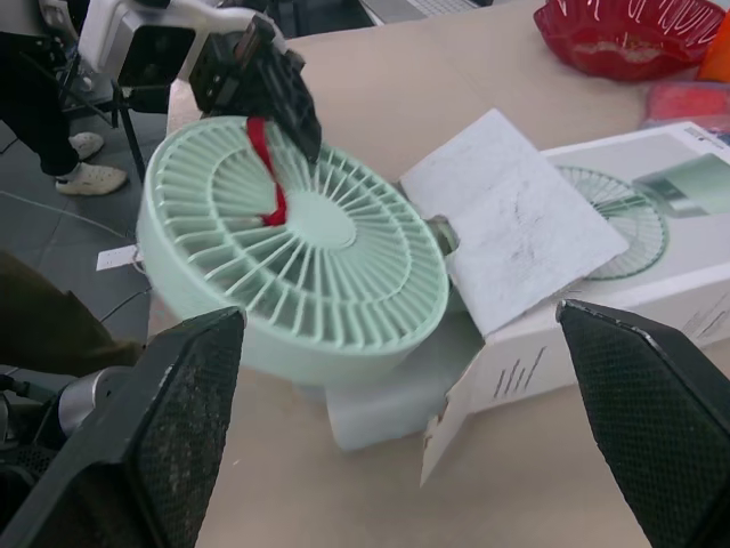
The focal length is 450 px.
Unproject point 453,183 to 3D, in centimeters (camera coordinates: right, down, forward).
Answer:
(5.3, -5.6, 27.8)

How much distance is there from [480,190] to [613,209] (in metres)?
0.10

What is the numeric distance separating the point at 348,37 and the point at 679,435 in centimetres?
70.4

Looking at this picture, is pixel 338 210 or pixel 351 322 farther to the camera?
pixel 338 210

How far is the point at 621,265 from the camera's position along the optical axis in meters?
0.26

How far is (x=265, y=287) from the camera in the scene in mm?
172

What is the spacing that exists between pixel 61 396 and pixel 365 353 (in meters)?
0.44

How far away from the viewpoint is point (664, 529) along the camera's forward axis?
6.6cm

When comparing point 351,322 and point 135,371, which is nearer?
point 135,371

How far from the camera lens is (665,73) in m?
0.51

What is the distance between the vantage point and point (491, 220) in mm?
248

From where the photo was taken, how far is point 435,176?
0.959 feet

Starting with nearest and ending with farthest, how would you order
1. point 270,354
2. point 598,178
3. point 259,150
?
point 270,354 → point 259,150 → point 598,178

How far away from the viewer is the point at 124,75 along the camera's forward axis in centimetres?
23.8

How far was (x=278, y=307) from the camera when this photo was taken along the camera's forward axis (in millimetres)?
170

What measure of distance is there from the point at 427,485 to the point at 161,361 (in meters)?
0.23

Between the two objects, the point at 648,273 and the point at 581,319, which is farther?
the point at 648,273

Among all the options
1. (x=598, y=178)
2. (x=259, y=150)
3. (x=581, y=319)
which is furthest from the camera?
(x=598, y=178)

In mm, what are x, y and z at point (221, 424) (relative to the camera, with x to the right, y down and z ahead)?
(-27, 28, 83)

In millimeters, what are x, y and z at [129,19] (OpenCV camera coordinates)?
(-117, -125, 220)

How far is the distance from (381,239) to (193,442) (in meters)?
0.19

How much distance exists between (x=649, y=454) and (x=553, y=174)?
0.20 meters

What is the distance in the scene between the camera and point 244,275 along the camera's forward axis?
6.82 inches
